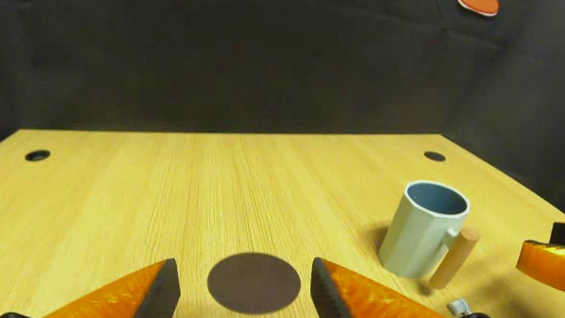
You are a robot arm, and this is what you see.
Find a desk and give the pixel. [95, 213]
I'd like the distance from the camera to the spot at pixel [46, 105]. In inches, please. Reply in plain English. I'd estimate 18.2 in.
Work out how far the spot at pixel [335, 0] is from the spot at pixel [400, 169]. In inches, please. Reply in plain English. About 14.4 in.
